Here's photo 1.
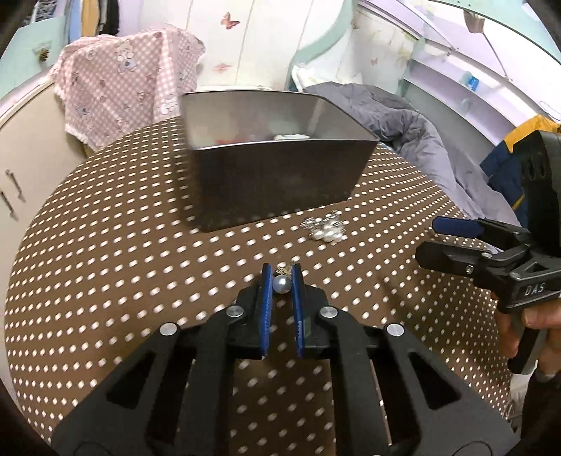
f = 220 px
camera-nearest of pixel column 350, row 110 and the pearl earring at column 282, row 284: pearl earring at column 282, row 284
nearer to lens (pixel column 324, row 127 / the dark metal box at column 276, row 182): dark metal box at column 276, row 182
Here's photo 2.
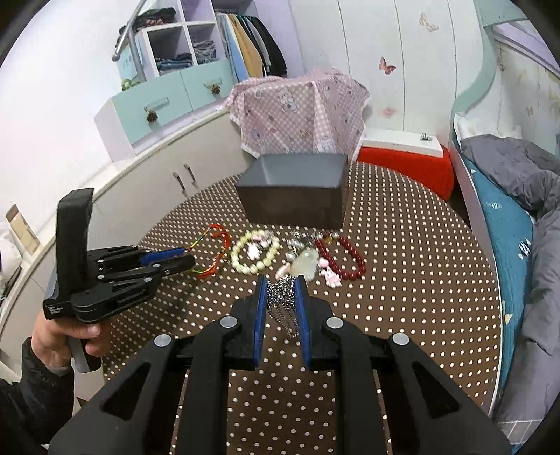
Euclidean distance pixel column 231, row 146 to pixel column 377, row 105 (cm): 107.8
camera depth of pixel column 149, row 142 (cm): 75.9
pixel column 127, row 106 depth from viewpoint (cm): 60.6
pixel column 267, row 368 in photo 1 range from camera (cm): 9.5
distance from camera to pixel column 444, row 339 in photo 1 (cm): 11.7
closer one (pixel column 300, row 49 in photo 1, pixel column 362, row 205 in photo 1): pixel column 362, row 205 in photo 1
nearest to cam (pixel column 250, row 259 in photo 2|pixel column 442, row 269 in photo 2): pixel column 442, row 269 in photo 2
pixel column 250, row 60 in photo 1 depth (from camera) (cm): 119.3
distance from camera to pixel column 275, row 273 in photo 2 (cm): 24.6
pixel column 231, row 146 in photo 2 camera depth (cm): 105.0
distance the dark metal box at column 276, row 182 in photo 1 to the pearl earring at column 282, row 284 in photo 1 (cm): 6.3
